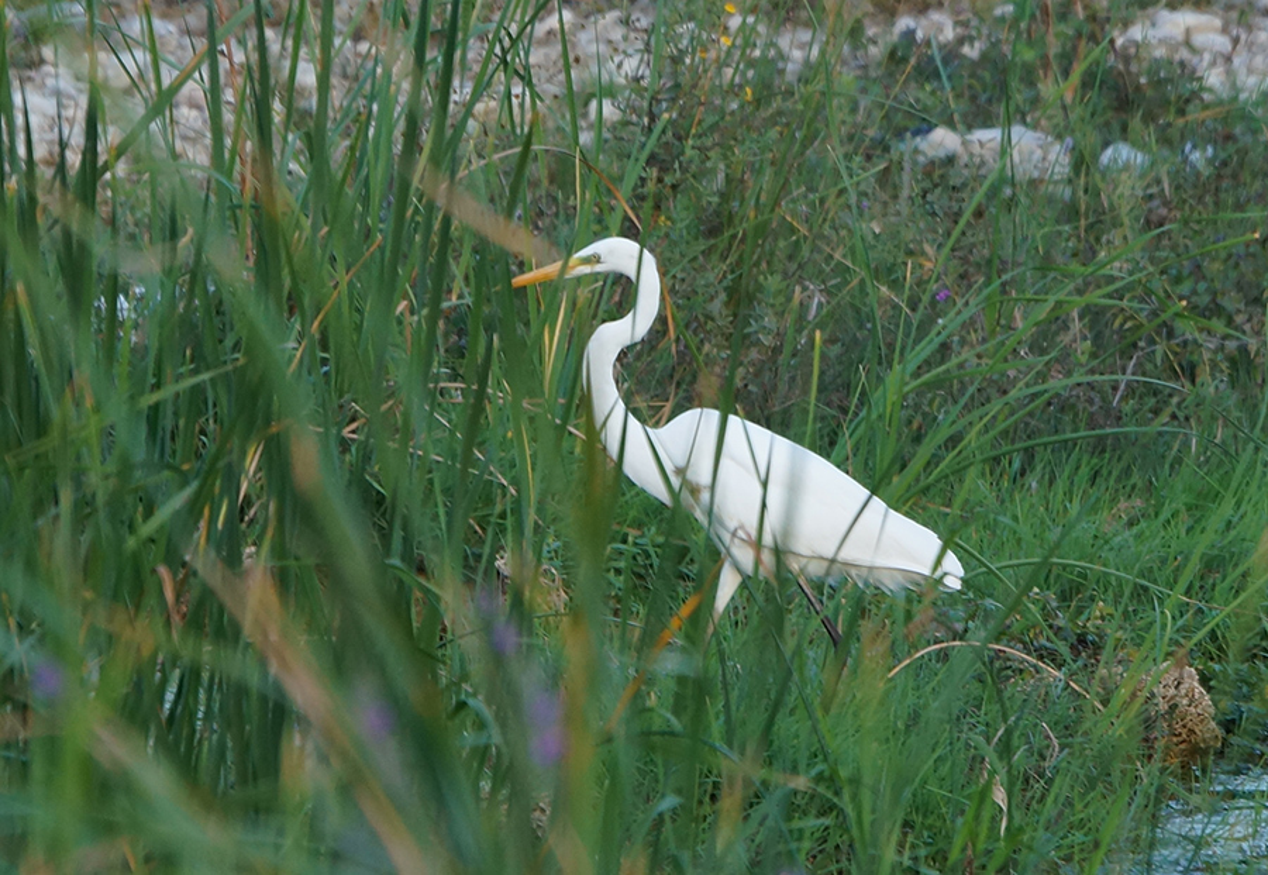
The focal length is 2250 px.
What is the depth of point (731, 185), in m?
3.523
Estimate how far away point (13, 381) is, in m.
2.067
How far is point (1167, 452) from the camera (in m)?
3.492
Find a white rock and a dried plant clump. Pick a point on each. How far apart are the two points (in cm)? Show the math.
White rock: pixel (1019, 152), depth ~ 398.1 cm
Dried plant clump: pixel (1181, 716), depth ~ 276.9 cm
Offset in the image plane ~ 84.6 cm
Depth offset = 398.1 - 276.9 = 121.2 cm
Distance = sqrt(offset in the image plane**2 + depth offset**2) = sqrt(84.6**2 + 121.2**2) = 147.8 cm
